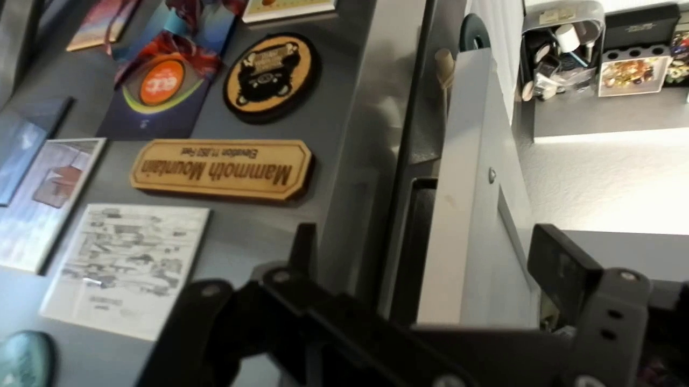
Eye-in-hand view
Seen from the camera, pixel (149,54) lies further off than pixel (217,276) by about 3.3 in.
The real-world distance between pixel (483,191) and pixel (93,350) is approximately 8.0 in.
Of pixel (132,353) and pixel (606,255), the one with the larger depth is pixel (606,255).
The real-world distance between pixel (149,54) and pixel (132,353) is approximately 7.5 in.
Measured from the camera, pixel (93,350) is 7.3 in away.
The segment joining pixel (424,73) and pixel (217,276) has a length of 8.1 in.
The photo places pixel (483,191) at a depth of 7.8 in.
